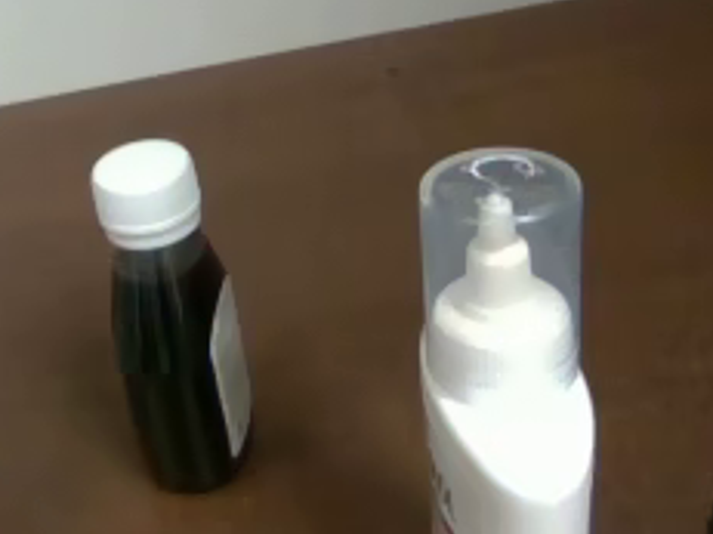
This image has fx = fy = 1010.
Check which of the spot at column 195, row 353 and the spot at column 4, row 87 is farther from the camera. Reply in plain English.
The spot at column 4, row 87 is farther.
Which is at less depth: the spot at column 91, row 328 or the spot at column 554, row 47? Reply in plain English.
The spot at column 91, row 328 is nearer.
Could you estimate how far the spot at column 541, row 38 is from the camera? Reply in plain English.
Approximately 589 mm.
